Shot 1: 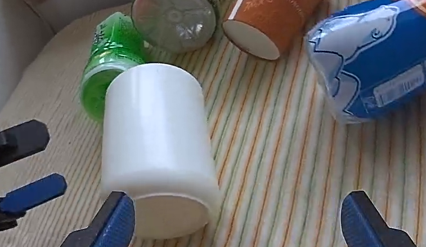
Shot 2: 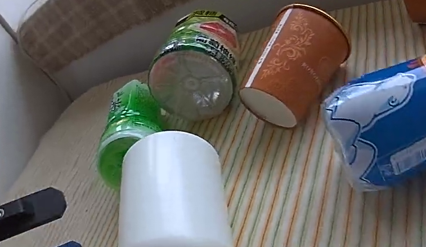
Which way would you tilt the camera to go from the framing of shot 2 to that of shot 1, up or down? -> down
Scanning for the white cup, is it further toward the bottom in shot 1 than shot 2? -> no
